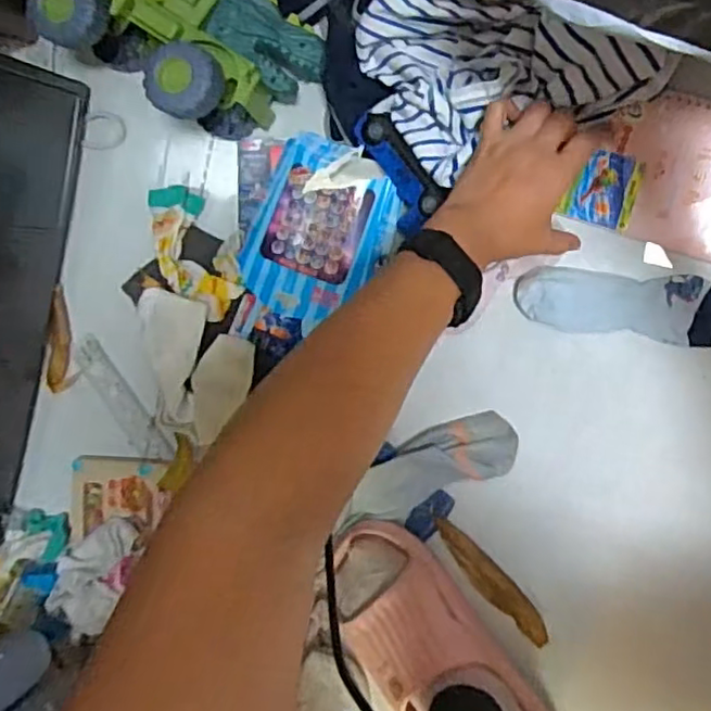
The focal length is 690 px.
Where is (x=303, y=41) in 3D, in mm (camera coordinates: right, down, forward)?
(-43, -268, 563)

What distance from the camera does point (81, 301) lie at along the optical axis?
28.04 inches

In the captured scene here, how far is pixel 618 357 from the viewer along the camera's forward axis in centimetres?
57.3

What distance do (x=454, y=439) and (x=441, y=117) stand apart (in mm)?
277

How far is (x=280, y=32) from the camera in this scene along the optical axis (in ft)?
1.831

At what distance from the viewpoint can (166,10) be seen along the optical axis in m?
0.566

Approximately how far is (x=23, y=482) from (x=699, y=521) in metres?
0.633

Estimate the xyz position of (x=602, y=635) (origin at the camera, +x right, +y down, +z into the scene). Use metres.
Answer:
(0.227, 0.247, 0.635)

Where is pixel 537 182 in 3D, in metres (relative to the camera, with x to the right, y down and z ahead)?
(0.137, -0.130, 0.484)

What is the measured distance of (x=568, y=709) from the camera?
0.646m

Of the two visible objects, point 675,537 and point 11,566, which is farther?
point 11,566

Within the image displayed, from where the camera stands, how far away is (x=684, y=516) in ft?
1.945

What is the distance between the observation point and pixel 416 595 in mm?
608

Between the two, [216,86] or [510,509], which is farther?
[510,509]

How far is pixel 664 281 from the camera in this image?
0.547m

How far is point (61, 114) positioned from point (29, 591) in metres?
0.440

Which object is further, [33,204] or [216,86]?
[33,204]

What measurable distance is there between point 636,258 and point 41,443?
58.5cm

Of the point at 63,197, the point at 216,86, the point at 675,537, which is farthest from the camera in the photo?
the point at 63,197

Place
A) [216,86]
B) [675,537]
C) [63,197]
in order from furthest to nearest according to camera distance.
[63,197]
[675,537]
[216,86]

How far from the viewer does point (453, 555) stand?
2.098 ft

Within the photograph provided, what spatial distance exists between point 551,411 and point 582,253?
0.143m

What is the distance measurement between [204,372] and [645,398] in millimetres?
395
